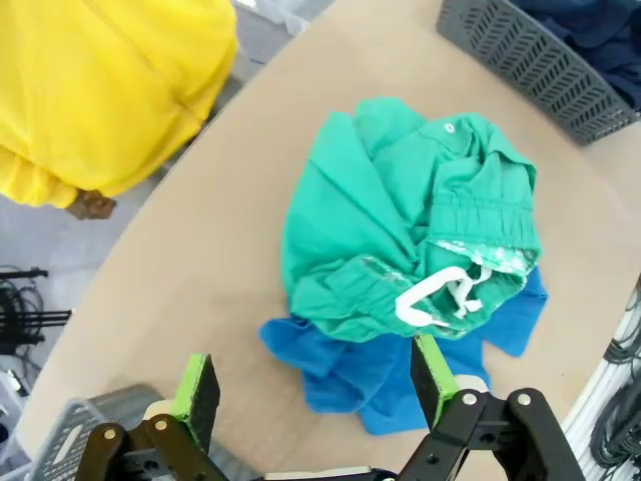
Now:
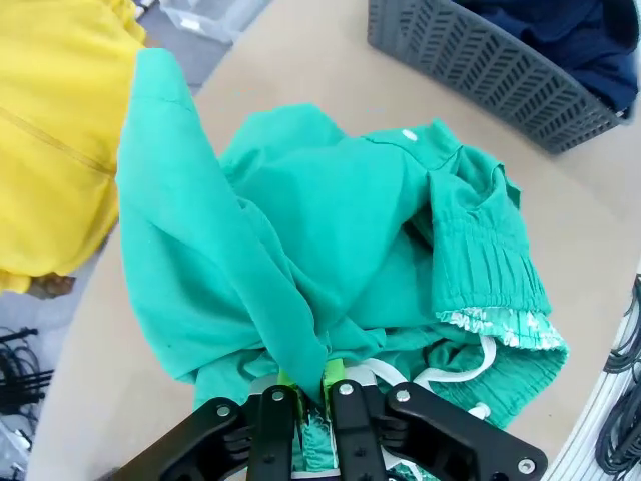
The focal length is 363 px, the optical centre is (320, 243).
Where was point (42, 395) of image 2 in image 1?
[41, 336]
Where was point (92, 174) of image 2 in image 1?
[168, 100]
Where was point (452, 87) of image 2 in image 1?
[502, 76]
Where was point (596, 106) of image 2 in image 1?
[619, 104]
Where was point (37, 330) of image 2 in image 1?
[48, 272]
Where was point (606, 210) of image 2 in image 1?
[620, 202]
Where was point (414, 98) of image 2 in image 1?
[470, 80]
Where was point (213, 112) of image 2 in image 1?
[299, 62]
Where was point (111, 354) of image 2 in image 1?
[166, 263]
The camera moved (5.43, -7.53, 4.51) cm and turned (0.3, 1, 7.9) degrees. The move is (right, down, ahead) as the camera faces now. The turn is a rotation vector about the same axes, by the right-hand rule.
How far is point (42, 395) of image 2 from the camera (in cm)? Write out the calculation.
Same point in image 1: (41, 336)
Lens distortion: too large to triangulate
Depth: about 116.3 cm
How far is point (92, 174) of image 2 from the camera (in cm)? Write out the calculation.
Same point in image 1: (168, 100)
Lens distortion: too large to triangulate
Depth: about 40.1 cm
